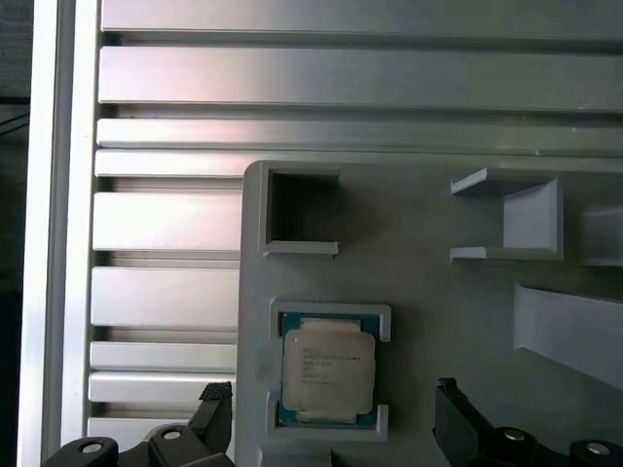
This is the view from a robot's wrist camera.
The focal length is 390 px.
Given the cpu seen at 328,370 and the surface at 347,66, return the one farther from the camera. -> surface at 347,66
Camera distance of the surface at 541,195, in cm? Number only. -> 16.7
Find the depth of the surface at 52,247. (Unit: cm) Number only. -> 20.5
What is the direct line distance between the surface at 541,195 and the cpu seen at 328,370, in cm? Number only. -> 12.3
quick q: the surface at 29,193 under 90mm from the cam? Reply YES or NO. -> NO
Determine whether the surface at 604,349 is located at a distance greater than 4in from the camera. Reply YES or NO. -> YES
